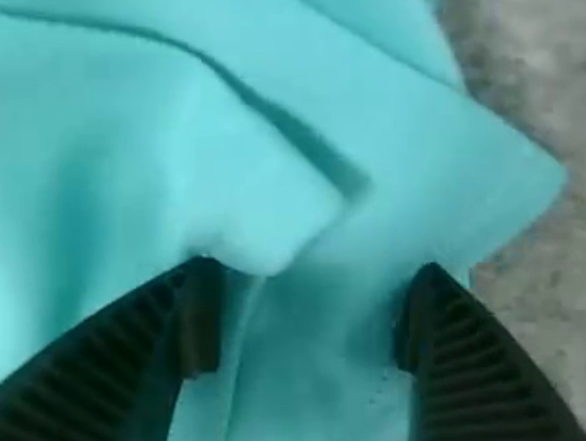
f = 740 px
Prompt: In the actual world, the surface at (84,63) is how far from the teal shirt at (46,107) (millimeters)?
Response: Roughly 10mm in a straight line.

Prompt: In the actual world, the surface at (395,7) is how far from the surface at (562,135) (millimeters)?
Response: Roughly 37mm in a straight line.

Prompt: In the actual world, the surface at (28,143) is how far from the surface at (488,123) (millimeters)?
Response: Roughly 72mm in a straight line.

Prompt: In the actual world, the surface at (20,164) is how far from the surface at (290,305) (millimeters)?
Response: Roughly 50mm in a straight line.

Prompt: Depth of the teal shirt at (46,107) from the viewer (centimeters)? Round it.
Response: Estimated at 11cm.

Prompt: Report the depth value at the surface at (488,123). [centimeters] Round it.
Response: Roughly 11cm.

